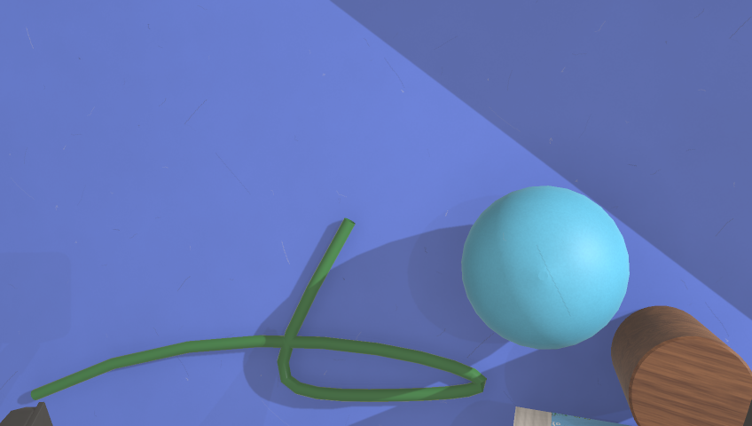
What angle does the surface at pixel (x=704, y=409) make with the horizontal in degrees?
0 deg
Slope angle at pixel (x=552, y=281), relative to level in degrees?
9 deg
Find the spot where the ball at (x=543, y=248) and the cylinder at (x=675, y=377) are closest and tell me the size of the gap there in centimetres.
1.0 cm
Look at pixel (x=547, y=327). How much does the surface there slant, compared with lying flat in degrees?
37 deg
